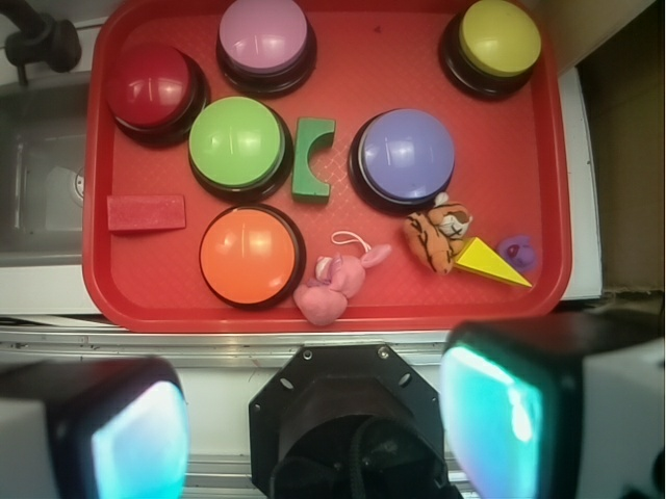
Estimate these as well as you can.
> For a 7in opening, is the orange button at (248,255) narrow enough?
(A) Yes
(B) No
A
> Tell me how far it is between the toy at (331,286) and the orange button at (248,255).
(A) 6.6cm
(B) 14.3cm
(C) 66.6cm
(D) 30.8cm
A
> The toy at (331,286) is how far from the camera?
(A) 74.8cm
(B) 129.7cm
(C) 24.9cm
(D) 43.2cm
C
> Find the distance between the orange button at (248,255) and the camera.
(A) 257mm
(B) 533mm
A
